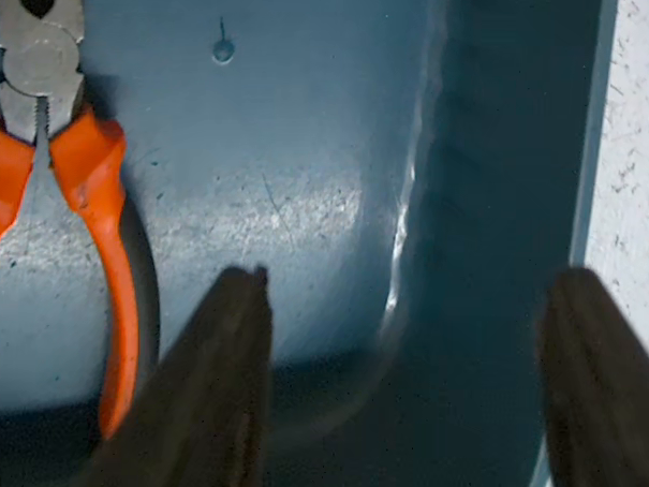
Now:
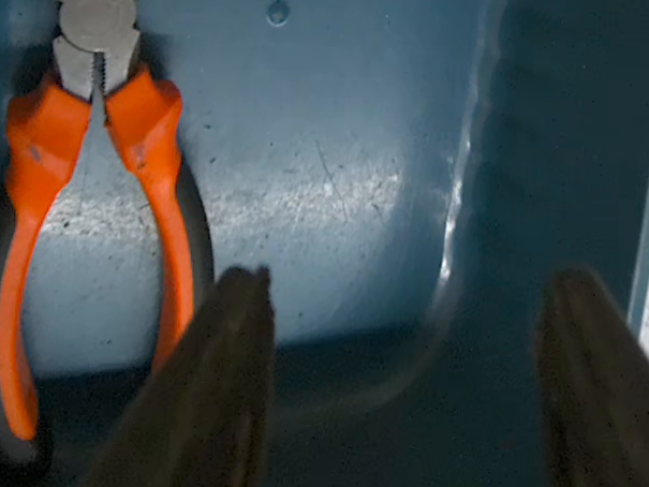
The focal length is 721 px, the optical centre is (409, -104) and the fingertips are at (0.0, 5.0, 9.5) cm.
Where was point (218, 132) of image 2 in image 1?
[164, 169]
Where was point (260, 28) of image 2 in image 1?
[205, 66]
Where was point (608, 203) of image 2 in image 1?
[540, 230]
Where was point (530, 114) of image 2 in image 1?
[470, 144]
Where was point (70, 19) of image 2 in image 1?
[13, 65]
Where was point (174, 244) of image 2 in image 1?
[119, 280]
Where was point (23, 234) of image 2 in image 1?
out of view
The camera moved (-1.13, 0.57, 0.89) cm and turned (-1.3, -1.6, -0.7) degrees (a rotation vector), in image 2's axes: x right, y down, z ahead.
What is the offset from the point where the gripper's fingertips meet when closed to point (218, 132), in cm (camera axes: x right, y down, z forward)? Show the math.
In image 1: (164, 169)
Lens distortion: small
Without the rotation = (164, 169) rotated by (1.3, 1.6, 0.7) degrees = (185, 145)
Shift in x = 185 − 218 = -33 px
Pixels from centre = 185 − 409 = -224 px
Depth = (focal length × move right − pixels from centre × move ahead) ÷ shift = (721 × (-1.13) − (-224) × 0.89) ÷ (-33) = (-814.73 − (-199.36)) ÷ (-33) = -615.37 ÷ (-33) = 18.6 cm
Right of the camera ≈ -5.0 cm
Down from the camera ≈ 5.7 cm
From the fingertips = (right, down, depth) − fingertips = (-5.0, 5.7, 18.6) − (0.0, 5.0, 9.5) = (-5.0, 0.7, 9.1) cm
Is that point where the fingertips would close? no
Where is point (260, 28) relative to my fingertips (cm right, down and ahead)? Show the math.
In image 1: (205, 66)
Lens distortion: small
Without the rotation = (205, 66) rotated by (1.3, 1.6, 0.7) degrees = (226, 45)
Shift in x = 226 − 260 = -34 px
Pixels from centre = 226 − 409 = -183 px
Depth = (focal length × move right − pixels from centre × move ahead) ÷ shift = (721 × (-1.13) − (-183) × 0.89) ÷ (-34) = (-814.73 − (-162.87)) ÷ (-34) = -651.86 ÷ (-34) = 19.2 cm
Right of the camera ≈ -4.0 cm
Down from the camera ≈ 3.3 cm
From the fingertips = (right, down, depth) − fingertips = (-4.0, 3.3, 19.2) − (0.0, 5.0, 9.5) = (-4.0, -1.7, 9.7) cm
Is that point where the fingertips would close? no
